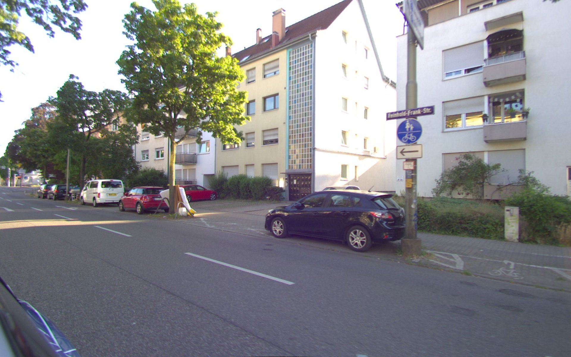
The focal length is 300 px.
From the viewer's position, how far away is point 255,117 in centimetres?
2548

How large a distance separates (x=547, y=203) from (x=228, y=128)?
12423 millimetres

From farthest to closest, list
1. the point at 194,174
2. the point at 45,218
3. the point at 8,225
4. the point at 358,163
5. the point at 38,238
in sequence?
the point at 194,174, the point at 358,163, the point at 45,218, the point at 8,225, the point at 38,238

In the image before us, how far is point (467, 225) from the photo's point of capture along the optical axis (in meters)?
9.36

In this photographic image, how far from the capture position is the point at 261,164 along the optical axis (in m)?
24.8

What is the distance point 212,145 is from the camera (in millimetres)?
29727

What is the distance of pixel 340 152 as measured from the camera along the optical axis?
23713mm

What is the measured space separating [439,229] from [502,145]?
8143 millimetres

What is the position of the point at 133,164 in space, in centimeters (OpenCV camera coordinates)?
(-1257, -106, 2520)

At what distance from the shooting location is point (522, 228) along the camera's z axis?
8350 mm

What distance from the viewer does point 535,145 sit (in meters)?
13.8

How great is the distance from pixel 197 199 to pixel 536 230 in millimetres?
21462

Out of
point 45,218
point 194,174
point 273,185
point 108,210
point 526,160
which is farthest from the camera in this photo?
point 194,174

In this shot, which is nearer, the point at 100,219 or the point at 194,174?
the point at 100,219

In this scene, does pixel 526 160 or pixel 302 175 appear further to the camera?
pixel 302 175

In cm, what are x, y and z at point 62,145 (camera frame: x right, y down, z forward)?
(-1651, -234, 2240)

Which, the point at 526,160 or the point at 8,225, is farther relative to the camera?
the point at 526,160

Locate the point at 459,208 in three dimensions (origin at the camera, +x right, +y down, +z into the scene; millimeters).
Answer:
(6779, 1139, 11274)

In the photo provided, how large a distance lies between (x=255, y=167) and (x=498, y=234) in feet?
61.5

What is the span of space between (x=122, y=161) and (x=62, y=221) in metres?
11.3

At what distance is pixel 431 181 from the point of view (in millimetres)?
16688

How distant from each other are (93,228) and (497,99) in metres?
18.9

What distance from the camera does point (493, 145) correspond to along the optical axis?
1482 cm
